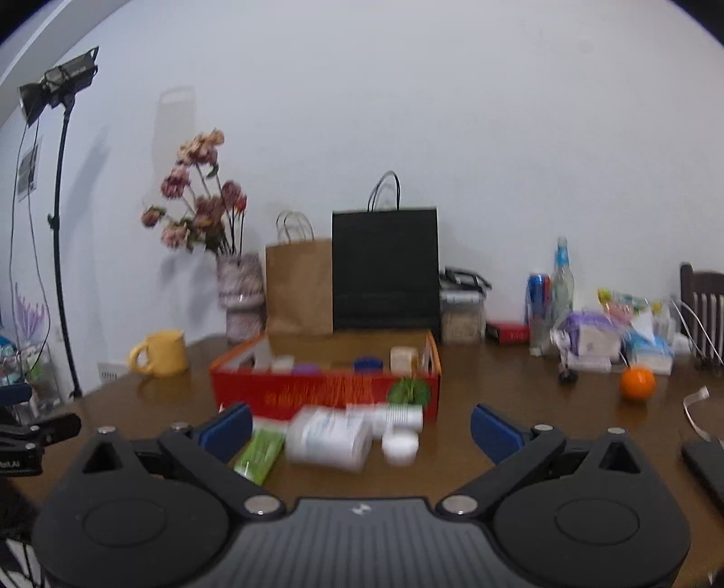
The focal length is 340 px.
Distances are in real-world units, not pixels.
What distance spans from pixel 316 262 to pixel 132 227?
79.8 cm

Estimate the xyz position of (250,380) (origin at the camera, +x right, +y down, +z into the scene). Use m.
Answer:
(-0.157, 0.075, 0.450)

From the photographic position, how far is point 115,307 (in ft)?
3.650

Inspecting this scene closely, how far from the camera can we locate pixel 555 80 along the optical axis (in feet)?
2.171

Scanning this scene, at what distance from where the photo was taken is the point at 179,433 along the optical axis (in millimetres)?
82

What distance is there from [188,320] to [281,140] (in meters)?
0.662

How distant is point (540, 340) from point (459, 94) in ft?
2.257

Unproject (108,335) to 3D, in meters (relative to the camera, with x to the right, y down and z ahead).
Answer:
(-1.097, 0.038, 1.152)

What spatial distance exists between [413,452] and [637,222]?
0.940 metres

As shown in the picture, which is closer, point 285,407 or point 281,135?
point 285,407

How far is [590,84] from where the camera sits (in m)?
0.635

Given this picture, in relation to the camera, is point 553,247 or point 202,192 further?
point 202,192

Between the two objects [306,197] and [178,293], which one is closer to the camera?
[306,197]

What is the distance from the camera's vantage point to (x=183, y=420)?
1.451 ft

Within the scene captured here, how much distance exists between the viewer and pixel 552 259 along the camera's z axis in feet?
2.605

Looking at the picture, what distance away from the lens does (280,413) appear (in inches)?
17.89

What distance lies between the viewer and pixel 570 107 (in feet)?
2.211

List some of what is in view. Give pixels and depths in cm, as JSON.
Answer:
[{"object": "orange fruit", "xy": [637, 383], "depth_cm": 39.2}, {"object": "blurred white plastic bottle", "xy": [331, 437], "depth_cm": 33.3}]
